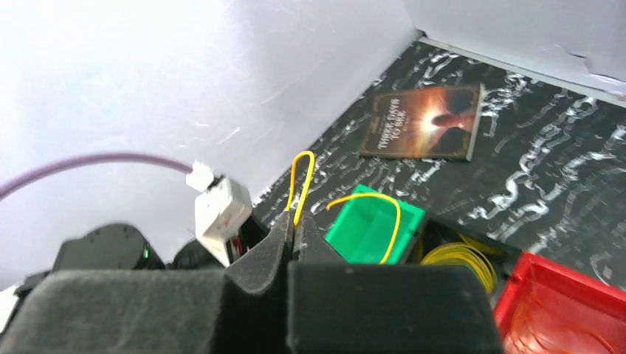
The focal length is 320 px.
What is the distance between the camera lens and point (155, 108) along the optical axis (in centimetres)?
59.3

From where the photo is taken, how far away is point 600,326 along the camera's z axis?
337 mm

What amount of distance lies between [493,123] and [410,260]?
0.28 m

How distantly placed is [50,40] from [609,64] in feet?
2.62

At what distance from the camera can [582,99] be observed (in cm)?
46.1

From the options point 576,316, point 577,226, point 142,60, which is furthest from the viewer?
point 142,60

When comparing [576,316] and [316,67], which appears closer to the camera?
[576,316]

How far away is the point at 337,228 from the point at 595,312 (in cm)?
31.5

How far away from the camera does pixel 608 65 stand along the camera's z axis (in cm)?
43.5

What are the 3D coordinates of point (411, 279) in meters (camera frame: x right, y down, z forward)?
(0.010, 0.010, 0.033)

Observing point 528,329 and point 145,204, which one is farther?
point 145,204

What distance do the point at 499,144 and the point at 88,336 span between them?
56.8 cm

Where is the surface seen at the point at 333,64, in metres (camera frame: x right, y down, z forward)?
(0.044, -0.256, 0.707)

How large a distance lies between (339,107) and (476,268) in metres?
0.47

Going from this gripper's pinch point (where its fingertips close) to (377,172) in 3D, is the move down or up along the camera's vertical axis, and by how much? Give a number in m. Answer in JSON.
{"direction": "up", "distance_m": 0.033}

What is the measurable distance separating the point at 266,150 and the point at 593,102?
0.59 m

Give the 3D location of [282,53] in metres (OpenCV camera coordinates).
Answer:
(-0.063, -0.255, 0.642)

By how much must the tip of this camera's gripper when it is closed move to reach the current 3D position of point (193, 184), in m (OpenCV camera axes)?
(-0.100, -0.014, 0.136)

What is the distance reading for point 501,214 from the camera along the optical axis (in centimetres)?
44.8

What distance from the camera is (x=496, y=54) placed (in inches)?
22.63

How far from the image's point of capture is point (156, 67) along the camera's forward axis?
55.7 centimetres

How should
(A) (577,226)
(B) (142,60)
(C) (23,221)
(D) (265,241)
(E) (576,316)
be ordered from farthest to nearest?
(C) (23,221) > (B) (142,60) > (A) (577,226) > (E) (576,316) > (D) (265,241)

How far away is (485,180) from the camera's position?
48.4 centimetres

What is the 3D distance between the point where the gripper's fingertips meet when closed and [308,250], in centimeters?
5.6

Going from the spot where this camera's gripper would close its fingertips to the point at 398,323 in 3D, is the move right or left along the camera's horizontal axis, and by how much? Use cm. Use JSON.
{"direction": "right", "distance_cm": 1.6}

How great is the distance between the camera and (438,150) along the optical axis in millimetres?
544
